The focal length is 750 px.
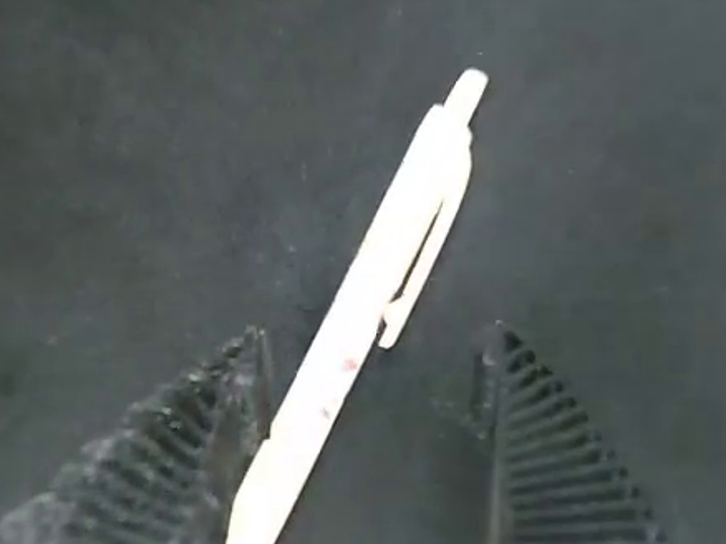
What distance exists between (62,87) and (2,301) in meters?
0.042

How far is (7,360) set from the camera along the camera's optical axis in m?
0.144

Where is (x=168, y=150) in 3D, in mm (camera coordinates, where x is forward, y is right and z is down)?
(148, -39, -24)

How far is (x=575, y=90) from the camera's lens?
0.166 meters

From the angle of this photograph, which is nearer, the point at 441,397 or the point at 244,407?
the point at 244,407

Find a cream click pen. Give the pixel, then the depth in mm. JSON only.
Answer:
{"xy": [383, 286], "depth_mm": 157}

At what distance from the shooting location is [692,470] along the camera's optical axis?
17.9 centimetres

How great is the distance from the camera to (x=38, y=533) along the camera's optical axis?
0.084 meters

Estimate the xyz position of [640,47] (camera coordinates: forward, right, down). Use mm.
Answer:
(169, 62, -51)

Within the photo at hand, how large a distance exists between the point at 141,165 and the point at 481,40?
7.6 centimetres

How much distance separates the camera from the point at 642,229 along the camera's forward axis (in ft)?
0.562

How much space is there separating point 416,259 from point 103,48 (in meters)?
0.076

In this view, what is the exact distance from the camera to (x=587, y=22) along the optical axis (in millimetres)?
166

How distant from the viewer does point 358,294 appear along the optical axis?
0.157 m

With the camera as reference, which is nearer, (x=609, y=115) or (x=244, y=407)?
(x=244, y=407)

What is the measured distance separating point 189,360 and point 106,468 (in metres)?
0.059

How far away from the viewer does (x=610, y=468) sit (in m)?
0.097
